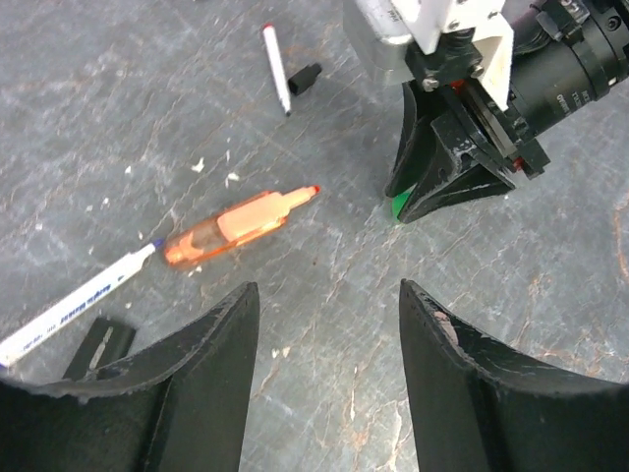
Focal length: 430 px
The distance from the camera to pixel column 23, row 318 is 251 millimeters.
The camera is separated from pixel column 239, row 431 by 113 millimeters.
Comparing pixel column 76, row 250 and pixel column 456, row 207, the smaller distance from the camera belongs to pixel column 76, row 250.
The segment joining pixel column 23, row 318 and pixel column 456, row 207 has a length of 313 millimeters.
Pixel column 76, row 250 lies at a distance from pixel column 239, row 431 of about 207 millimeters.
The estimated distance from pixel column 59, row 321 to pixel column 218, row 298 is 90 millimeters.
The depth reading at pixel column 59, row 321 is 248 millimeters.
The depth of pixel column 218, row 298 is 281 millimeters.
